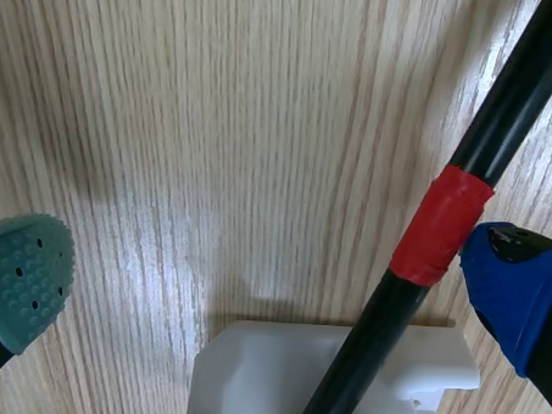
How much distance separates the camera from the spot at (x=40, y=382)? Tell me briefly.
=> Estimated at 0.170m.
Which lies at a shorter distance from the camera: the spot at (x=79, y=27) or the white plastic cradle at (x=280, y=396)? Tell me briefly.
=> It's the spot at (x=79, y=27).
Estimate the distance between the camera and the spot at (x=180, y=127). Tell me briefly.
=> Approximately 0.123m.
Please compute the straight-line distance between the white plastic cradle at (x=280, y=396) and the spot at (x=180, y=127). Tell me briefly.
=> Close to 0.085m.
